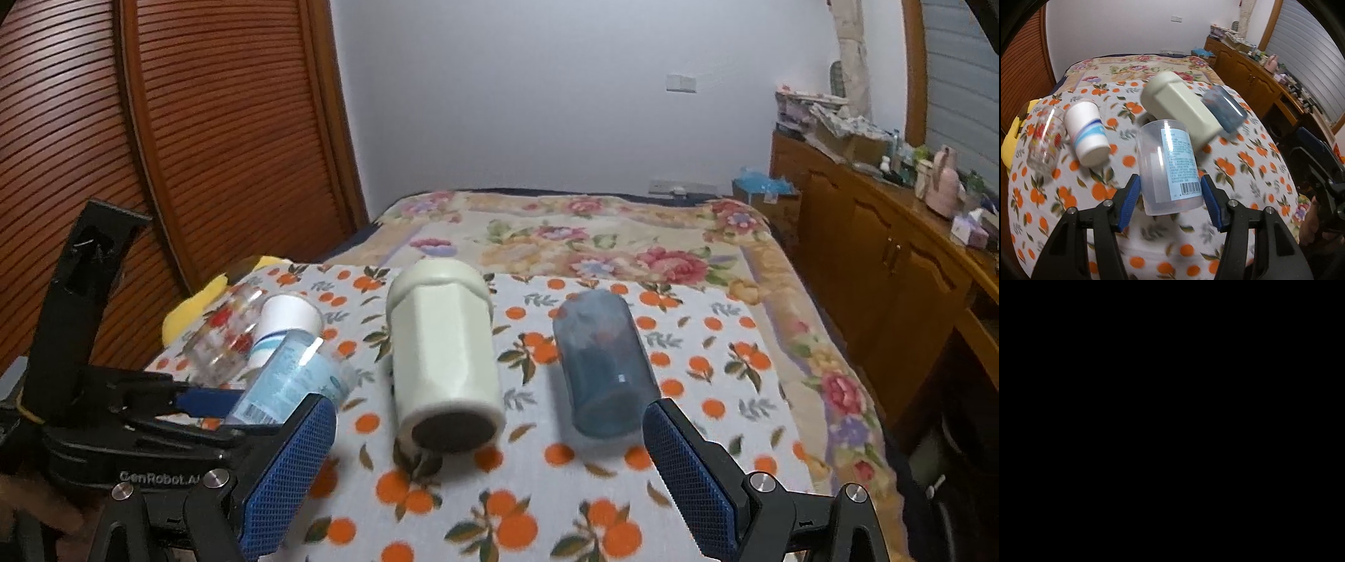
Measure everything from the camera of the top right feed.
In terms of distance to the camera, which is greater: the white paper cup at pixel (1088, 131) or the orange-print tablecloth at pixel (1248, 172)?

orange-print tablecloth

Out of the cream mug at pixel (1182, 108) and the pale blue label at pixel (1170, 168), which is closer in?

pale blue label

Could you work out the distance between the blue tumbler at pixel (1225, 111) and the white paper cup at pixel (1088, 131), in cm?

24.8

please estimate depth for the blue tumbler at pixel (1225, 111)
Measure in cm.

25.3

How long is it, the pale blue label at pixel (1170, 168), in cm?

5.8

